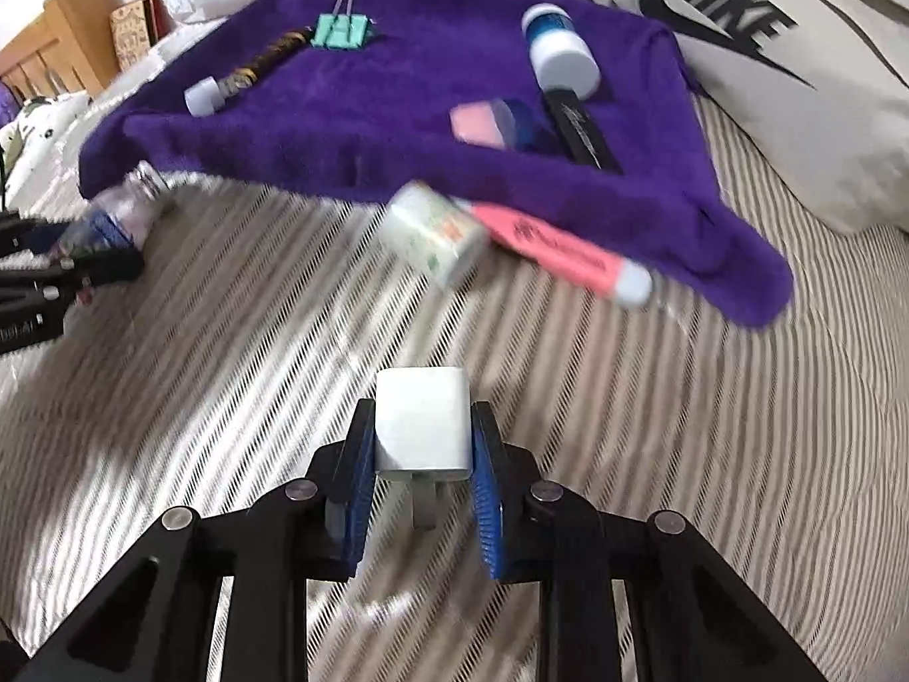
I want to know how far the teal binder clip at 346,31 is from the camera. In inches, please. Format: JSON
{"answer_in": 9.4}
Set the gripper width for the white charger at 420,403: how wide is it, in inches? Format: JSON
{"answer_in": 0.9}
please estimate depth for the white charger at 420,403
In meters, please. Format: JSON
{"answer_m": 0.103}
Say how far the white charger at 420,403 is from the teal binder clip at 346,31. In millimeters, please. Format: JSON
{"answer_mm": 264}
